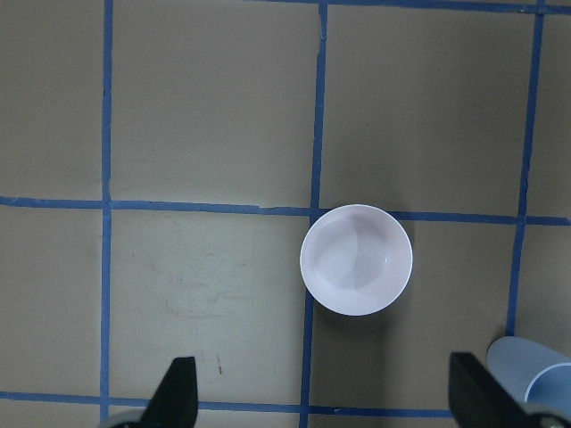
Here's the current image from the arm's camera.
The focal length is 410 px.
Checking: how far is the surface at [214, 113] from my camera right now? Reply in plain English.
The depth at the surface at [214, 113] is 18.6in.
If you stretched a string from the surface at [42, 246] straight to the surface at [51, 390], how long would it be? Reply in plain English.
The Euclidean distance from the surface at [42, 246] to the surface at [51, 390] measures 6.9in.
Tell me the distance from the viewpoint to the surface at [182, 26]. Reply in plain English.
In camera coordinates, the surface at [182, 26] has a depth of 18.3in.
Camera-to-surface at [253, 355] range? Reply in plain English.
From the viewpoint of this photo, the surface at [253, 355] is 19.4in away.
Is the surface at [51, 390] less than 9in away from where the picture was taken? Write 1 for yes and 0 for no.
0
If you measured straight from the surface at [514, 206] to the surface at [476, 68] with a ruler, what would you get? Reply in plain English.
In the real scene, the surface at [514, 206] and the surface at [476, 68] are separated by 6.5in, point to point.
